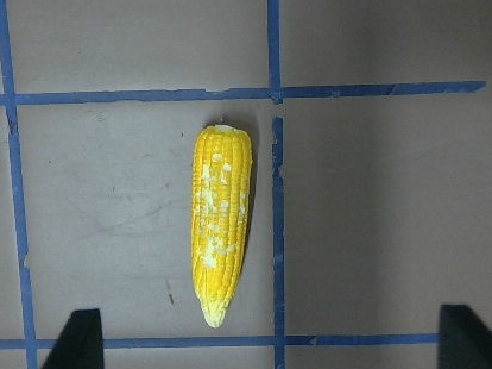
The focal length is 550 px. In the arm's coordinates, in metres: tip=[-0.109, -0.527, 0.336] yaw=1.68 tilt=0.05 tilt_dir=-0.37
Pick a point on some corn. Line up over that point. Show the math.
Corn: at (224, 147)
Spot straight below the gripper: (246, 136)
Offset right in the image ≈ -0.018 m
Offset up in the image ≈ -0.007 m
Image right, in the arm's axes = (cos(yaw), sin(yaw)) = (cos(1.68), sin(1.68)) = (-0.109, 0.994)
Image up, in the arm's axes = (-sin(yaw), cos(yaw)) = (-0.994, -0.109)
Move = offset right × image right + offset up × image up = -0.018 × (-0.109, 0.994) + (-0.007) × (-0.994, -0.109) = (0.009, -0.017) m
Target = tip + move = (-0.109, -0.527) + (0.009, -0.017) = (-0.100, -0.544) m
Length of the move = √(0.009² + (-0.017)²) = 0.019 m
Already lined up (within 0.02 m)? 0.019 < 0.02, so yes
